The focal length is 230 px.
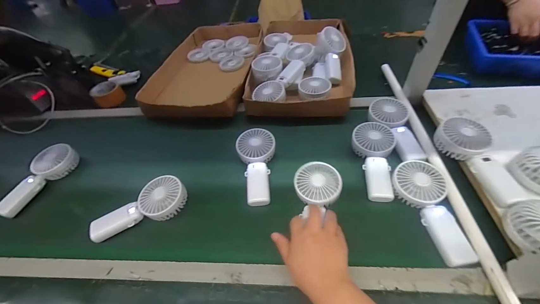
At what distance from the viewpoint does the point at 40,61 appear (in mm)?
722

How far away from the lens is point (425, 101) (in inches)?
22.58

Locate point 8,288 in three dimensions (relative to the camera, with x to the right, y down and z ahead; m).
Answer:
(-0.427, 0.223, 0.381)

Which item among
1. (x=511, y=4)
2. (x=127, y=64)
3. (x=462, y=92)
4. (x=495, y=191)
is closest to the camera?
(x=495, y=191)

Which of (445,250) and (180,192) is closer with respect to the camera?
(445,250)

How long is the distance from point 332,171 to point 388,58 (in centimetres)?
53.0

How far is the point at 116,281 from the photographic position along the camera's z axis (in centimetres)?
38.4

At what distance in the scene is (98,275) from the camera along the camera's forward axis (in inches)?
15.54

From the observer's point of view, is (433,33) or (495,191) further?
(433,33)

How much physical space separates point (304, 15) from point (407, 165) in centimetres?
178.2

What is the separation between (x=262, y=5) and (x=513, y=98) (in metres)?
1.65

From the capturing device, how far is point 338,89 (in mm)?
683

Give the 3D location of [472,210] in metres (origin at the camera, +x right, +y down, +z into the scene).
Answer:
(0.357, 0.103, 0.411)

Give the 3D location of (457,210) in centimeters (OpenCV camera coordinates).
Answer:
(32.0, 10.0, 39.9)

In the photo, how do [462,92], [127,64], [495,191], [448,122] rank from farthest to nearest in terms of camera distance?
1. [127,64]
2. [462,92]
3. [448,122]
4. [495,191]

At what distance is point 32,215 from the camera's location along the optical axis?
49.4cm

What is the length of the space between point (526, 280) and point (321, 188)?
28.8 centimetres

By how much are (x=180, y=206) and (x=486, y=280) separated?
518 mm

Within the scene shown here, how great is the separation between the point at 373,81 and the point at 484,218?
50.4cm

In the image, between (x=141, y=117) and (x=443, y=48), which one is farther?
(x=141, y=117)

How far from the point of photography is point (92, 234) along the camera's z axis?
0.42 m

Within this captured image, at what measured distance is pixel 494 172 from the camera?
401 millimetres

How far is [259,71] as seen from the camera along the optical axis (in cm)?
66.4
